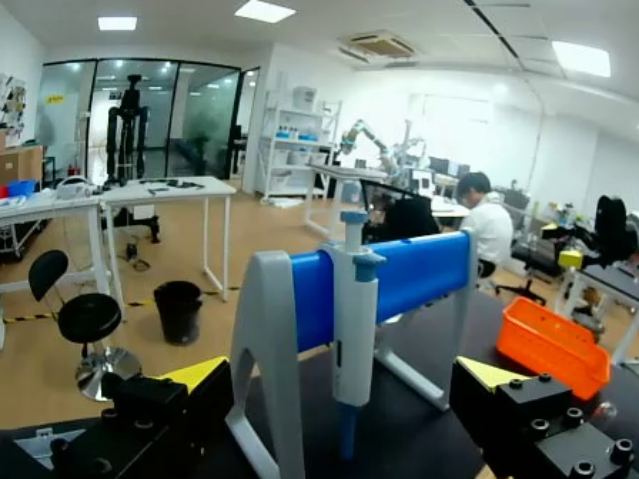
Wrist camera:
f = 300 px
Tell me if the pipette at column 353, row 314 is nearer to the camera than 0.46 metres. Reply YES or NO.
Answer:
YES
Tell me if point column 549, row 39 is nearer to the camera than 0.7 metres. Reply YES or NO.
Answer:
NO
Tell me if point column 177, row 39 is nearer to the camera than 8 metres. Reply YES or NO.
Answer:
YES
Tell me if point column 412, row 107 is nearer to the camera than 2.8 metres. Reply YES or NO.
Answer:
NO
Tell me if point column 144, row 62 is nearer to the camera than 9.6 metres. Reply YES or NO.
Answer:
YES
